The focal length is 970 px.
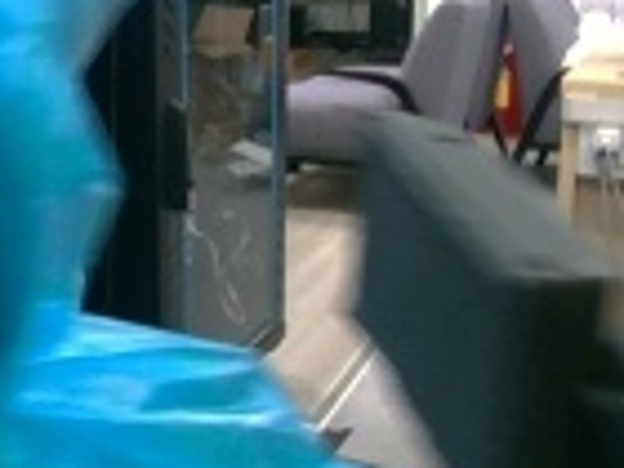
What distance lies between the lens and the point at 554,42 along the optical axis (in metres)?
3.882

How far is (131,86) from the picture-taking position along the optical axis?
148.4 centimetres

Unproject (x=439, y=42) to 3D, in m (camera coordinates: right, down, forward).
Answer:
(0.418, -0.661, 3.439)

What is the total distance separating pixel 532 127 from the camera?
13.088ft

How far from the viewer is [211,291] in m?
1.881

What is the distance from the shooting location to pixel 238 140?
6.234 ft

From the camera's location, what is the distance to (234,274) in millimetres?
1967

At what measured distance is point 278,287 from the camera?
221.6 cm

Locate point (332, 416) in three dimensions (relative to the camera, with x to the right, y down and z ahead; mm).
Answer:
(28, 376, 2118)

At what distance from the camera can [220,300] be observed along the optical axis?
1919 millimetres

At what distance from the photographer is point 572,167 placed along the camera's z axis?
5.448ft

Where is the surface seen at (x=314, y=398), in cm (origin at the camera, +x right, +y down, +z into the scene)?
(-0.8, 35.1, 218.0)
